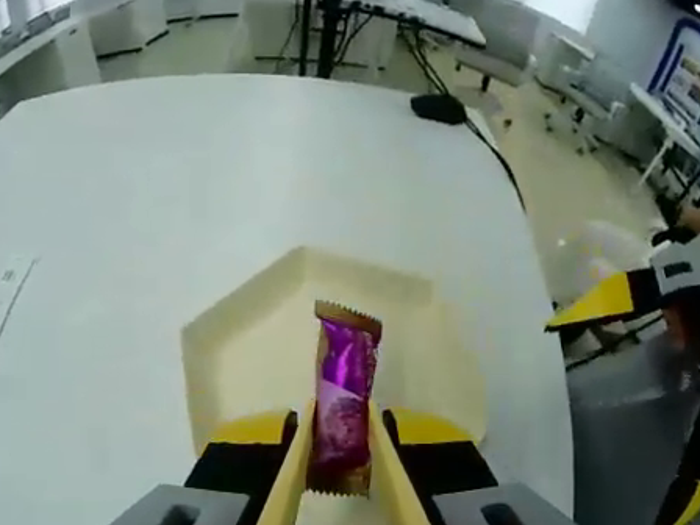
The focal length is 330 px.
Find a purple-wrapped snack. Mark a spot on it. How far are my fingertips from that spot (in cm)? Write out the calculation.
Where the fingertips would meet: at (329, 396), depth: about 12.4 cm
Purple-wrapped snack: at (350, 336), depth: about 14.3 cm
Forward = object depth - fingertip depth = 14.3 - 12.4 = 1.9 cm
Right of the fingertips: about 0.9 cm
Down from the fingertips: about -2.1 cm
Straight-line distance = sqrt(forward^2 + right^2 + down^2) = sqrt(1.9^2 + 0.9^2 + (-2.1)^2) = 3.0 cm
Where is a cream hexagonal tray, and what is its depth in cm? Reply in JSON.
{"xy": [250, 346], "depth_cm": 23.7}
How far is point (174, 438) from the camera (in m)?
0.193
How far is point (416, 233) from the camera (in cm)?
32.5
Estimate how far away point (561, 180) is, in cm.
182.3
